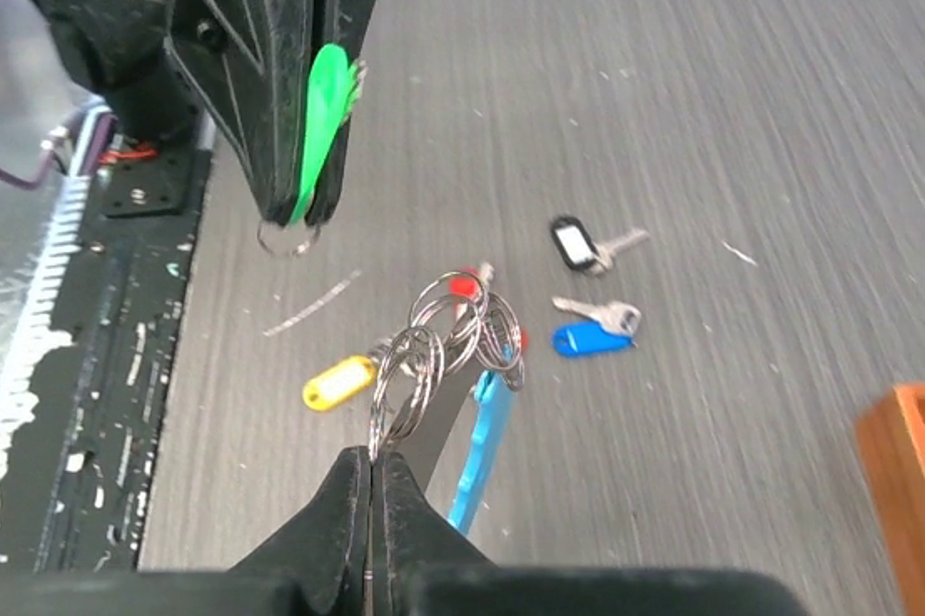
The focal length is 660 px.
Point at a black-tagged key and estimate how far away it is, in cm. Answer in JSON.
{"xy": [575, 239], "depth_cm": 43.5}
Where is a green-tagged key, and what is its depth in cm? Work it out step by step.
Location: (323, 92)
Edges: (309, 207), (341, 47)
Size in pixels = √((341 − 309)² + (207 − 47)²) = 163 px
Actual size ≈ 3.9 cm
Depth = focal length × actual size ÷ size in pixels = 660 × 3.9 ÷ 163 = 15.8 cm
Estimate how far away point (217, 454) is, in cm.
41.0
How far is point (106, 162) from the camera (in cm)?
55.0
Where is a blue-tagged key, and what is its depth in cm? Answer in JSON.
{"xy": [586, 341], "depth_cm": 40.0}
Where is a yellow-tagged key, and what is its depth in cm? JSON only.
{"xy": [338, 379], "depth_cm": 41.5}
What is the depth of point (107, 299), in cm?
48.2
